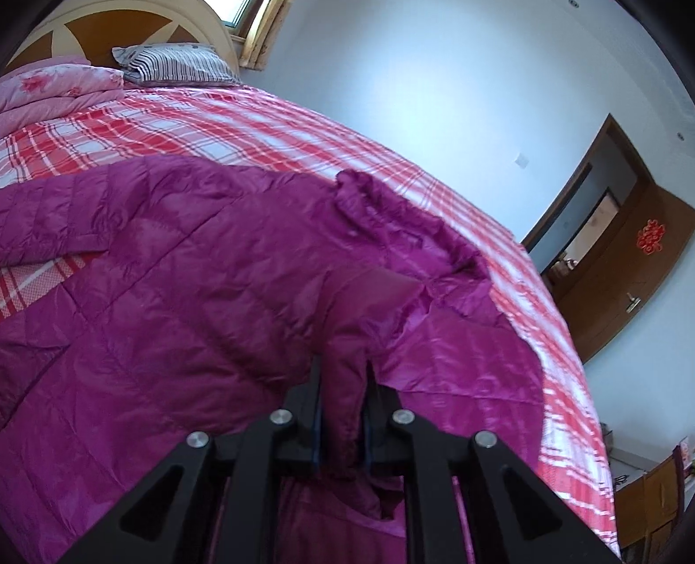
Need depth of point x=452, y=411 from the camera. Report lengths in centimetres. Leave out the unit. 16.9
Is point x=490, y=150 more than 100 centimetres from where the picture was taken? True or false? true
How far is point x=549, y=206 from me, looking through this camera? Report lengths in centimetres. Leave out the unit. 168.9
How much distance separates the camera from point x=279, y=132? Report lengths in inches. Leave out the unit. 22.3
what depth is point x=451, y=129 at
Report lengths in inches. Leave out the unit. 65.5
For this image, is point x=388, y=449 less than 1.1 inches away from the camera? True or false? false
